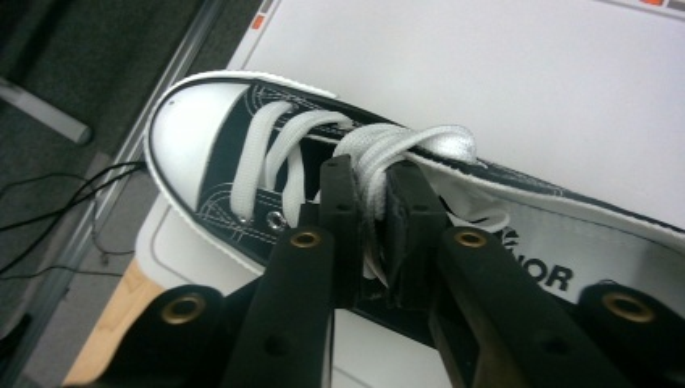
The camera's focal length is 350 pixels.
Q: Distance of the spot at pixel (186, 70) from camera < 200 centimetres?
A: yes
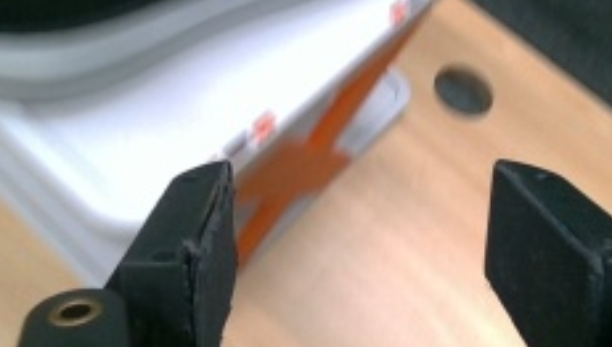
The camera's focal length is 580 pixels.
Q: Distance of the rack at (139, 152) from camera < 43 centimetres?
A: yes
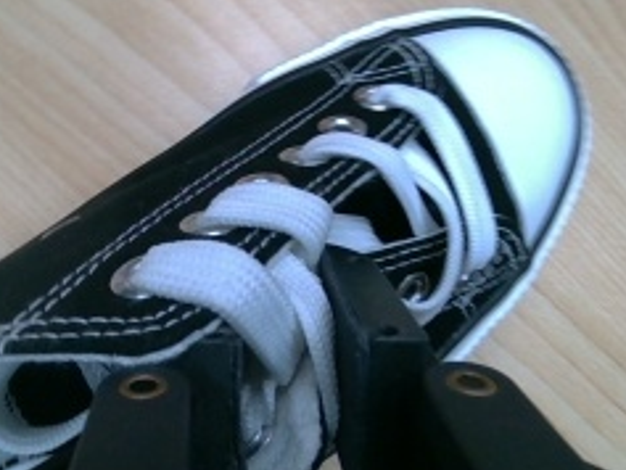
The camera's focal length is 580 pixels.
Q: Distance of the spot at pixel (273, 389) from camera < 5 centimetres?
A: no
